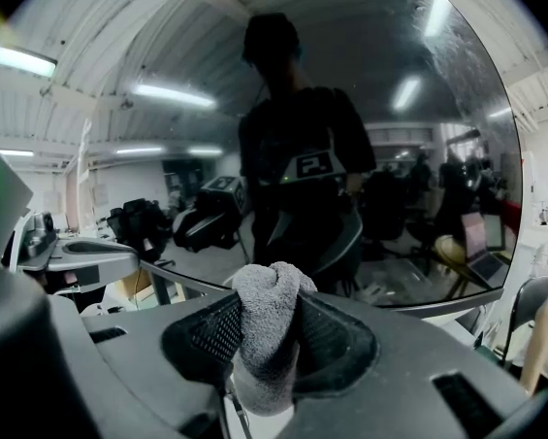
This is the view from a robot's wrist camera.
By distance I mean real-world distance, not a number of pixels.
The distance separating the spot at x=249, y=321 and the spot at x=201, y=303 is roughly 36 mm.
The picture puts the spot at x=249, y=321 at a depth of 87 mm.
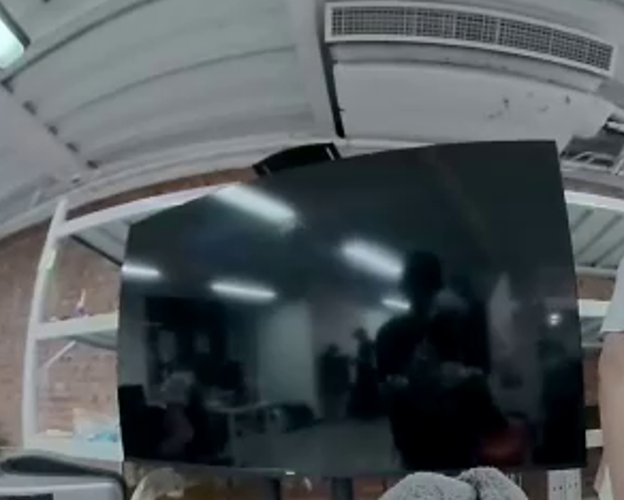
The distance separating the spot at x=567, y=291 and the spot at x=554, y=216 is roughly 160 mm.
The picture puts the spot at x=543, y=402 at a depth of 413 mm.
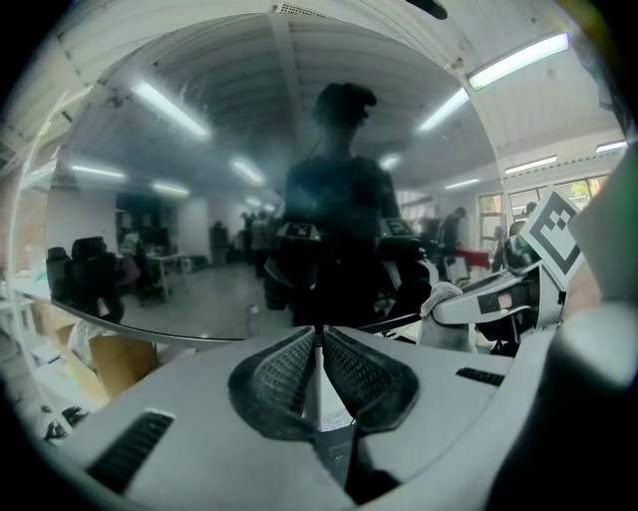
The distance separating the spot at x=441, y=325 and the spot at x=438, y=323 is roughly 4 mm.
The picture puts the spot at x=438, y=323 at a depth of 135 mm.
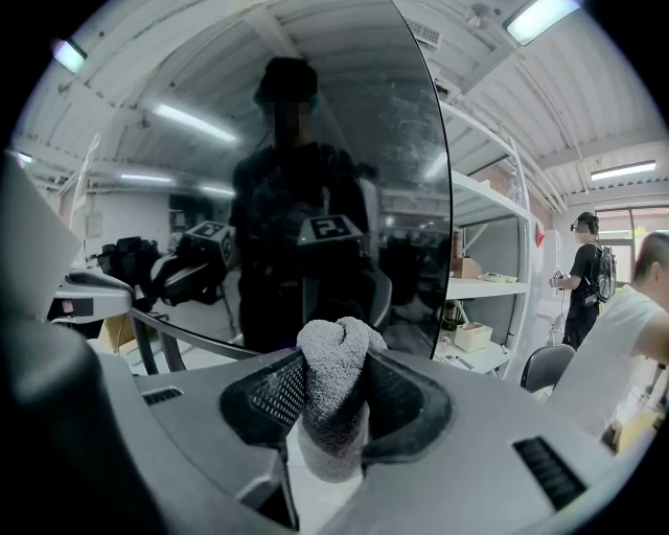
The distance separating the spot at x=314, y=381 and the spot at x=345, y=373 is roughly 21 mm.
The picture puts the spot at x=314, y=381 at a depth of 88 mm.
